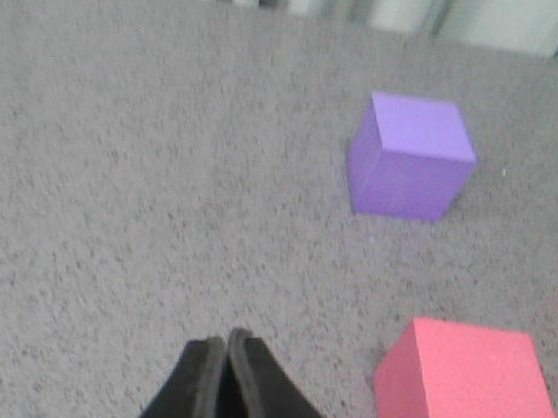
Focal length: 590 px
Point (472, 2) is 0.028 metres above the table.
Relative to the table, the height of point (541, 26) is 0.026 metres.
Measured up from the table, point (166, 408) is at 0.201 metres.
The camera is 0.285 metres above the table.
